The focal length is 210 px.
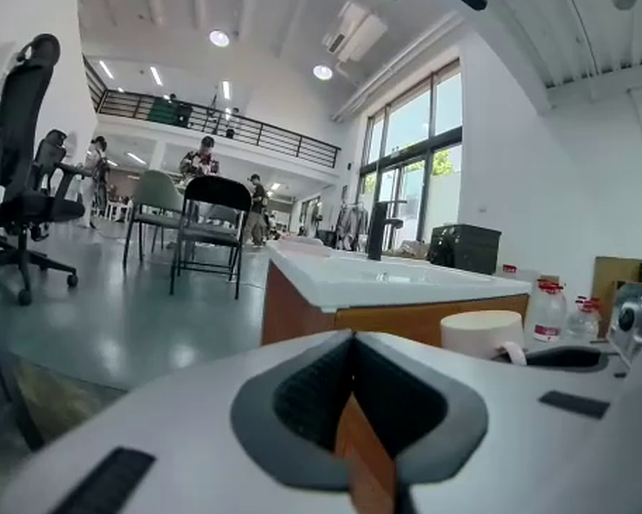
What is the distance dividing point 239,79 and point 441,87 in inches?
211.80

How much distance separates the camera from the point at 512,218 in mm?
1810

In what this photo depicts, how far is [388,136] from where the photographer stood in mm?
4803

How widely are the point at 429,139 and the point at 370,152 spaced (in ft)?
7.944

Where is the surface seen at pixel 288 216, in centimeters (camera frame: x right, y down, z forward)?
(-105.4, -127.8, 674.8)

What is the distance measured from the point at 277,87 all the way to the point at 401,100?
11.987 feet

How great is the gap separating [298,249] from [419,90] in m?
5.582

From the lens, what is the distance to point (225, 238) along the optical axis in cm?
145.2

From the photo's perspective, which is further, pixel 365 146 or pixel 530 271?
pixel 365 146

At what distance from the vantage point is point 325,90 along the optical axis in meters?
5.558

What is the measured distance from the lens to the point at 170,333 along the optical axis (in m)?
0.851

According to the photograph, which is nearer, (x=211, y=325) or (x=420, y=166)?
(x=211, y=325)

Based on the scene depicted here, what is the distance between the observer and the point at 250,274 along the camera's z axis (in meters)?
2.300

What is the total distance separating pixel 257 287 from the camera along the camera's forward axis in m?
1.873

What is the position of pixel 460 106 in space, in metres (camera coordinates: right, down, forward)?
(2.481, -2.730, 2.760)

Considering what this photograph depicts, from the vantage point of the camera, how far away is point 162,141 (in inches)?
174.56

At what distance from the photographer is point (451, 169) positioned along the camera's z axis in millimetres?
3016

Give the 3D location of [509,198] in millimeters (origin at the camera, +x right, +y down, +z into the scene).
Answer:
(2178, -637, 1834)

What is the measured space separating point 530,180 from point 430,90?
128.23 inches

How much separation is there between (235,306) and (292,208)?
18.749 ft

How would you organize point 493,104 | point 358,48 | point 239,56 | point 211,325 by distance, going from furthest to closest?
point 239,56
point 358,48
point 493,104
point 211,325

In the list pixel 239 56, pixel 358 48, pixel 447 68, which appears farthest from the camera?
pixel 239 56

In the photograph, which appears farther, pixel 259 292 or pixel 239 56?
pixel 239 56
